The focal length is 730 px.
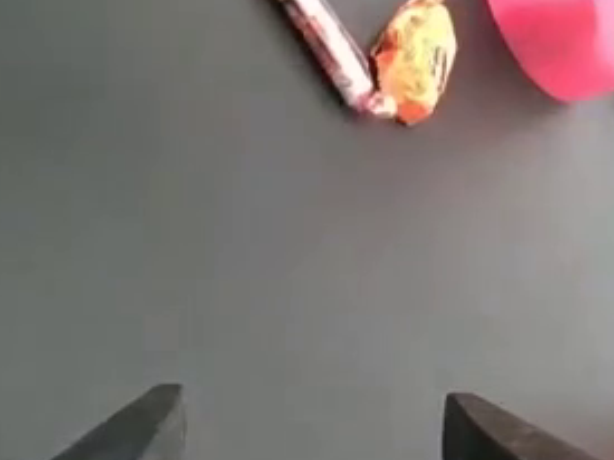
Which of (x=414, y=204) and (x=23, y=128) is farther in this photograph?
(x=414, y=204)

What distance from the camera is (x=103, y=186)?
0.714ft

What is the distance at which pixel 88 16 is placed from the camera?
0.235 m

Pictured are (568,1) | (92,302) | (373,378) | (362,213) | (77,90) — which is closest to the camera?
(92,302)

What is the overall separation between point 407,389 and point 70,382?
5.43 inches

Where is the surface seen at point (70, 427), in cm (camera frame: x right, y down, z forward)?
(-6.3, 5.3, 18.5)

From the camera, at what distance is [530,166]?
40.4cm

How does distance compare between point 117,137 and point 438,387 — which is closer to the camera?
point 117,137

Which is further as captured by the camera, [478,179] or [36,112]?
[478,179]

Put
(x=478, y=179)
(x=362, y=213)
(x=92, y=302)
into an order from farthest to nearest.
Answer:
1. (x=478, y=179)
2. (x=362, y=213)
3. (x=92, y=302)

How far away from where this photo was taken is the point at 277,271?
0.254 m

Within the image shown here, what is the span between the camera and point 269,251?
0.837ft

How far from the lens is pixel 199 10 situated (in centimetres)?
27.2

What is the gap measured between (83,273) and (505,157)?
10.03 inches

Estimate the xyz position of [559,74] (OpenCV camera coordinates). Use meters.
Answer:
(0.142, -0.087, 0.430)

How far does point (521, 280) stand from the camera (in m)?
0.362

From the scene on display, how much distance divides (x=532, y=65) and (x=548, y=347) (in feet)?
0.548

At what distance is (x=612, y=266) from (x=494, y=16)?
16.0cm

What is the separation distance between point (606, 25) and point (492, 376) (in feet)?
0.653

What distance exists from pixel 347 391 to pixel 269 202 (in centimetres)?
7.4

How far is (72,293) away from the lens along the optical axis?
19.9cm

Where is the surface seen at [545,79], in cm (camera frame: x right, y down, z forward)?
(13.6, -8.6, 43.5)

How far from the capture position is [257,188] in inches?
10.27
